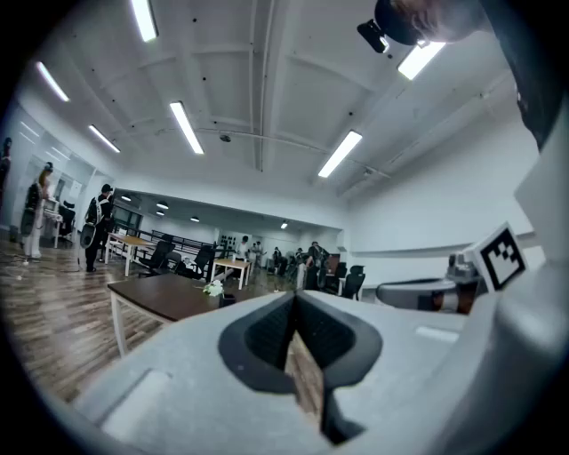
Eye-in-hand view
[request] Out of the spot at pixel <228, 300> and point <341, 187>, which is closer in?
[reply] the spot at pixel <228, 300>
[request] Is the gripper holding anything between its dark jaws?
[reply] No, the gripper doesn't appear to be holding anything.
[request] Which is the more distant of point <365, 207> and point <372, 263>?
[reply] point <365, 207>
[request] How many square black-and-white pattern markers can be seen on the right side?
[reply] Just one.
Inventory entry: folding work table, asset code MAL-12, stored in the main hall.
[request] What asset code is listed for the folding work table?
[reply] The asset code listed is MAL-12.
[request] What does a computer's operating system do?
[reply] It manages the computer's hardware and lets other programs run on it.
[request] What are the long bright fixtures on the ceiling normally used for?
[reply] They are used to light up the room.
